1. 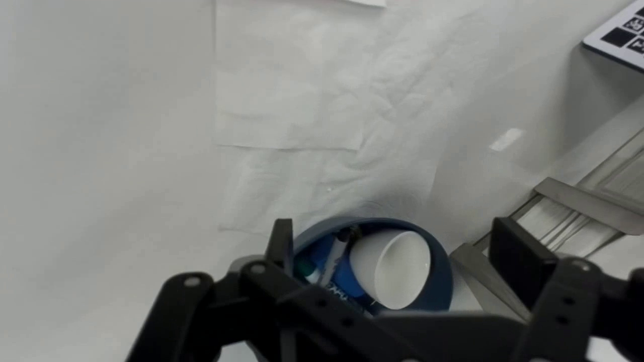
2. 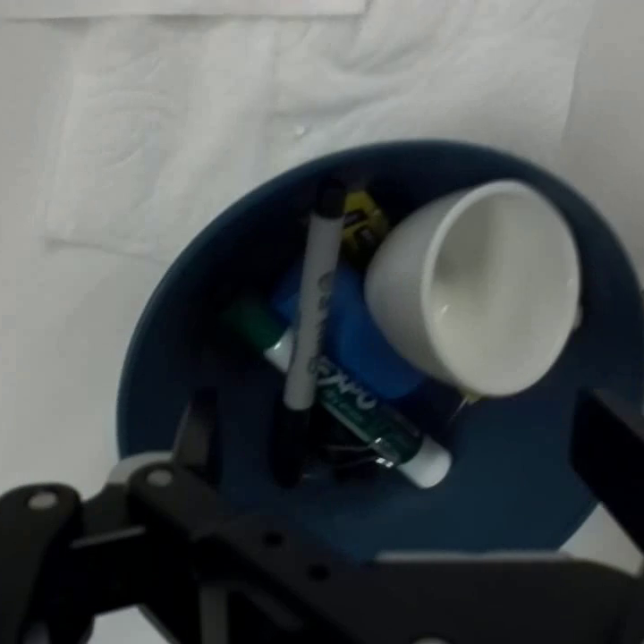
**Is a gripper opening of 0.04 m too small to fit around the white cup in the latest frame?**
yes

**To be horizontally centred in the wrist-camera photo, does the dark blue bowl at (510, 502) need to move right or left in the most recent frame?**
left

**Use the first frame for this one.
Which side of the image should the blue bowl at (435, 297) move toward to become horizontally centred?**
left

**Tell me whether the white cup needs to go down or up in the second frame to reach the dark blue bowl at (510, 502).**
down

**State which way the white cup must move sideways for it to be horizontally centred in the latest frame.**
left

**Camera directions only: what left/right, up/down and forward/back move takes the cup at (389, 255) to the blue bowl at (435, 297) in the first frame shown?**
right by 0.047 m; down by 0.046 m; forward by 0.043 m

